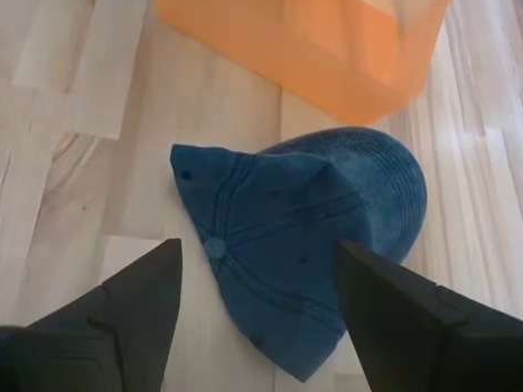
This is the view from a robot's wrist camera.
Estimate how far the hat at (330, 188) sits to the left or right of the gripper tips. Roughly is fine.
right: 6 centimetres
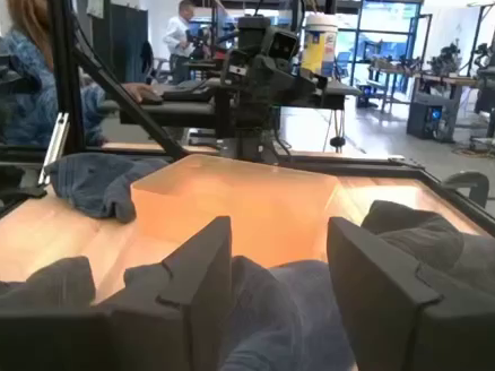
Estimate how far the dark grey hat at (486, 262) sits to the left or right of the gripper tips. Roughly is fine.
right: 25 centimetres
